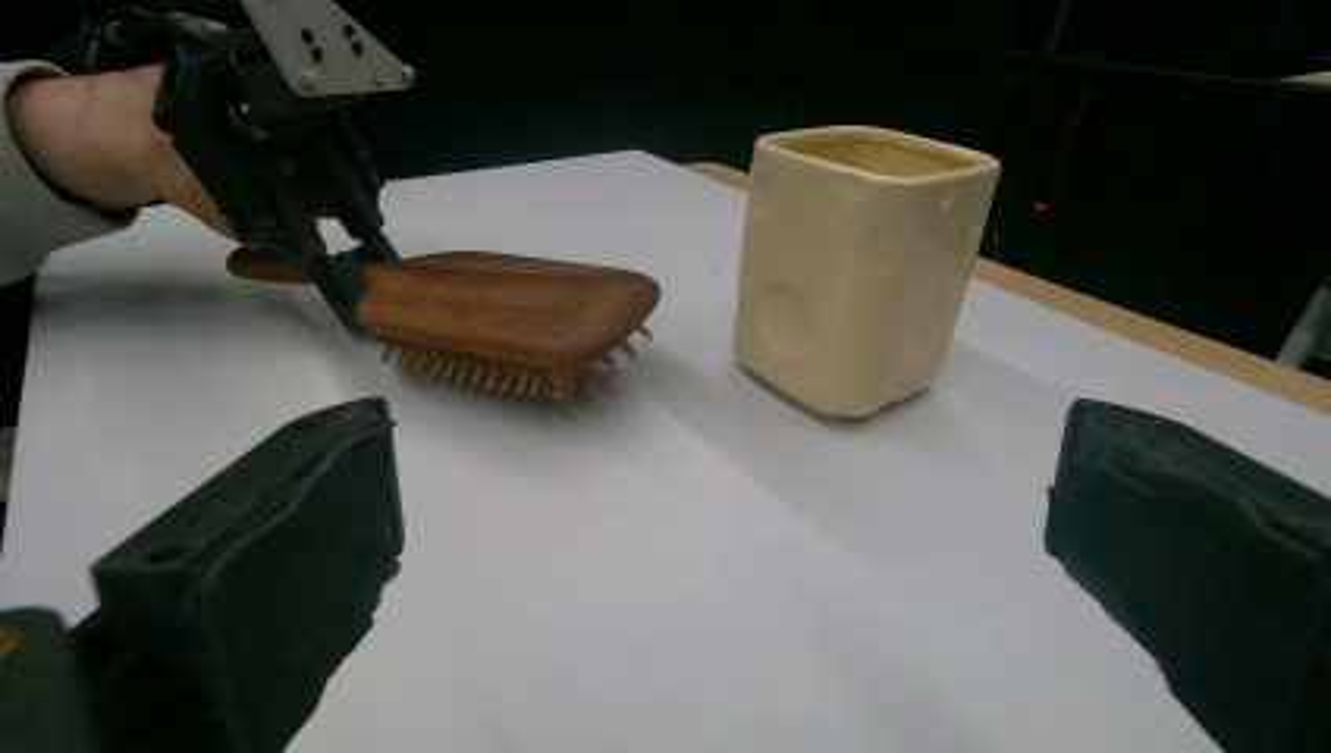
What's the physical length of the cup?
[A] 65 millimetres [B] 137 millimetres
[B] 137 millimetres
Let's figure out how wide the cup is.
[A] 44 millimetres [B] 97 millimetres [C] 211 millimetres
[B] 97 millimetres
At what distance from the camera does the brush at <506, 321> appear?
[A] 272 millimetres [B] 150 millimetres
[A] 272 millimetres
